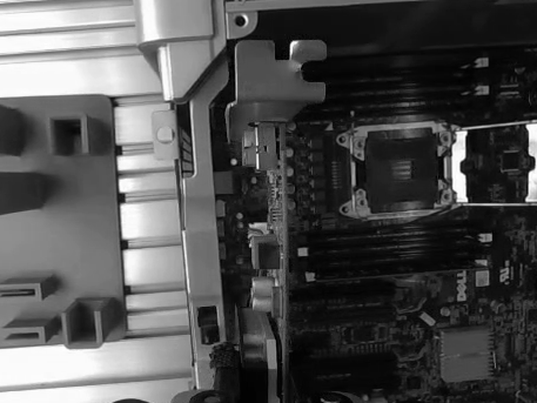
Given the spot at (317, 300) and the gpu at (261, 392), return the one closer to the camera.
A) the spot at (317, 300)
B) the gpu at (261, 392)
B
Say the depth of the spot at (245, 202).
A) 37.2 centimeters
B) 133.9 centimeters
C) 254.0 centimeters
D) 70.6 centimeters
A
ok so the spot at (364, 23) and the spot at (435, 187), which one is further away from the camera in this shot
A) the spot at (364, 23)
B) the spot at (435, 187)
B
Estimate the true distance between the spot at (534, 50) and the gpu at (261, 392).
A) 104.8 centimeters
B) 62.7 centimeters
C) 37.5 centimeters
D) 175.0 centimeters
C
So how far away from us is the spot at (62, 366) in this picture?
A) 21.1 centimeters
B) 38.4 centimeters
B
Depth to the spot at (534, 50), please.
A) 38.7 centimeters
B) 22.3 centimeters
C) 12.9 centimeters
A
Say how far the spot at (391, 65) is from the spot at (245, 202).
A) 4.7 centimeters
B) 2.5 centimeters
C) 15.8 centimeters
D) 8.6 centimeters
C
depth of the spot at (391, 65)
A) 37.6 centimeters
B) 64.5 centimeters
A
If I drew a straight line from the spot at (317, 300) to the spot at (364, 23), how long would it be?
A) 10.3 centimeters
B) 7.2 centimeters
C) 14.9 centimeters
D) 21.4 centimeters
D
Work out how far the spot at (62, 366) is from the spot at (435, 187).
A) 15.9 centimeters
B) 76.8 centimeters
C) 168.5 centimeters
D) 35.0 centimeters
D
